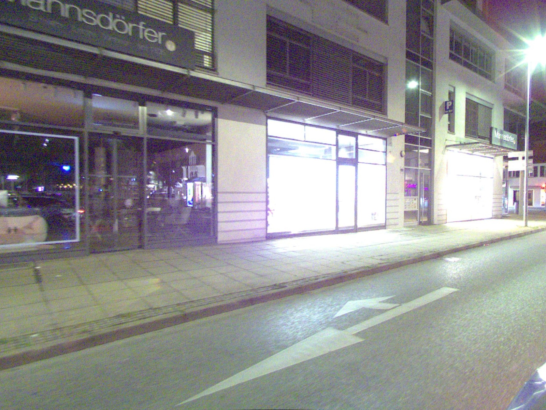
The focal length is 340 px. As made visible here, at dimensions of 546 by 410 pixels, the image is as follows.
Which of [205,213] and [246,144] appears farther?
[205,213]

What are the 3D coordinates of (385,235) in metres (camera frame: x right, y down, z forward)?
(3.71, 0.97, 11.19)

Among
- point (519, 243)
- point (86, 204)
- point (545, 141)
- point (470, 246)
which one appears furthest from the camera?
point (545, 141)

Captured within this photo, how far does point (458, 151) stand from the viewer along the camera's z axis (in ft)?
63.3

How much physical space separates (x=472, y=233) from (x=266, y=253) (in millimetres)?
8697

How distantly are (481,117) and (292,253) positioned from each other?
1729cm

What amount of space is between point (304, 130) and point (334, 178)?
212 centimetres

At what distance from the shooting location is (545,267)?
284 inches

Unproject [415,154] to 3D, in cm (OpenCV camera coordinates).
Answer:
(709, -242, 1684)

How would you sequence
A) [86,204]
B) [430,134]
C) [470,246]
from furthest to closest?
[430,134]
[470,246]
[86,204]

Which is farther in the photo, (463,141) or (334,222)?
(463,141)

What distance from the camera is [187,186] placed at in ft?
41.0

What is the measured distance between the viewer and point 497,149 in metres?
18.1

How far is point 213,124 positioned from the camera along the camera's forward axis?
28.9 ft

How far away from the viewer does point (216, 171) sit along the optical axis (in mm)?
8850

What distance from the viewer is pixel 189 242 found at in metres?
8.46

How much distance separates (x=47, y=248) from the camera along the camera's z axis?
7.81 meters

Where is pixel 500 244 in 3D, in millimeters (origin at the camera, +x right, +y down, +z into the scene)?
(6931, 1164, 10263)

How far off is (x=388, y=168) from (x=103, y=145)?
444 inches

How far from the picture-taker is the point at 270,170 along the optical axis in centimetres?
1088

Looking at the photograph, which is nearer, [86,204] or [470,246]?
[86,204]

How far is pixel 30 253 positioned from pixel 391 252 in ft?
25.4

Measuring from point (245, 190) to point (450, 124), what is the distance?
13211mm
